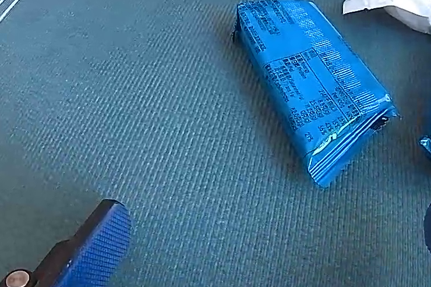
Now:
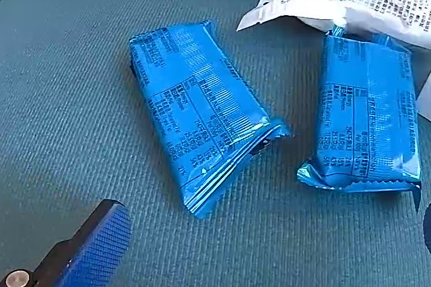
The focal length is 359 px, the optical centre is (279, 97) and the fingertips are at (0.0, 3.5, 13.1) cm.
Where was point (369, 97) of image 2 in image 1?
out of view
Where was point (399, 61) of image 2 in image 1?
out of view
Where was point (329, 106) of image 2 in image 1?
out of view
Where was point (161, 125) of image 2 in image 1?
[283, 91]
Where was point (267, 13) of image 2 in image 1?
[373, 1]
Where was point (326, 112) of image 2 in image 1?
out of view
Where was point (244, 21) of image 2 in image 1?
[348, 6]
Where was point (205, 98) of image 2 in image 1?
[328, 70]
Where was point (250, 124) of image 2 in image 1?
[374, 100]
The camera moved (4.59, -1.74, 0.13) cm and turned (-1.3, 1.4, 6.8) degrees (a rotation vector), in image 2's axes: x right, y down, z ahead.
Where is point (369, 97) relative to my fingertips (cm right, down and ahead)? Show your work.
Same point in image 1: out of view, so can't triangulate
Depth ≈ 15.4 cm
Right of the camera = (x − centre x) × depth ÷ focal length = (369 − 279) × 15.4 ÷ 359 = 3.9 cm
Down from the camera = (y − centre y) × depth ÷ focal length = (97 − 97) × 15.4 ÷ 359 = 0.0 cm
Offset = (right, down, depth) − fingertips = (3.9, 0.0, 15.4) − (0.0, 3.5, 13.1) = (3.9, -3.5, 2.3) cm
Is that point where the fingertips would close? no
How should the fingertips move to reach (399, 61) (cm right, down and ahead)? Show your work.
Same point in image 1: out of view, so can't triangulate
Depth ≈ 17.2 cm
Right of the camera ≈ 6.0 cm
Down from the camera ≈ -1.8 cm
Offset = (right, down, depth) − fingertips = (6.0, -1.8, 17.2) − (0.0, 3.5, 13.1) = (6.0, -5.3, 4.1) cm
Is that point where the fingertips would close? no
